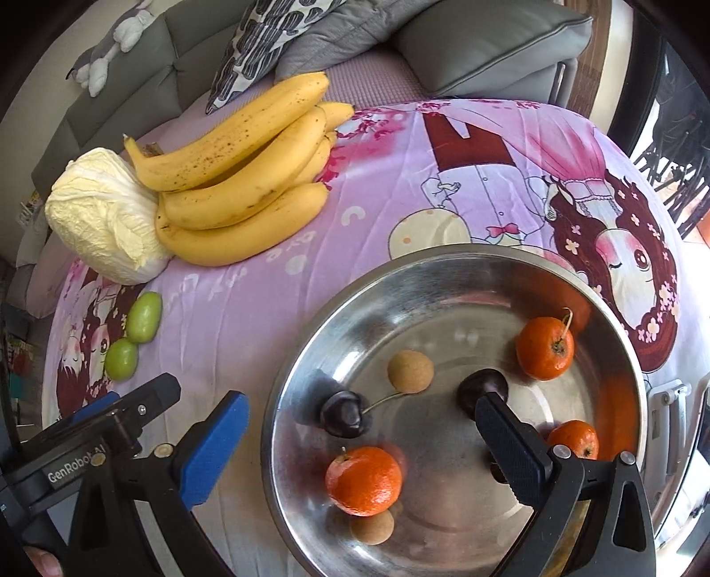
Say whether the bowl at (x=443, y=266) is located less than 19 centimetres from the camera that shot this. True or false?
True.
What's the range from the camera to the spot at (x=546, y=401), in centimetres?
Around 13.8 centimetres.
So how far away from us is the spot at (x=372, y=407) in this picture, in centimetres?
Around 16.1 centimetres.
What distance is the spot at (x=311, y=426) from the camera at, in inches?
Around 6.1 inches.
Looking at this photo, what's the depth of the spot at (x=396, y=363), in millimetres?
Around 148 millimetres.
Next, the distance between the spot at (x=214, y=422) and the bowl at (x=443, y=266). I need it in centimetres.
Around 14.1 centimetres.
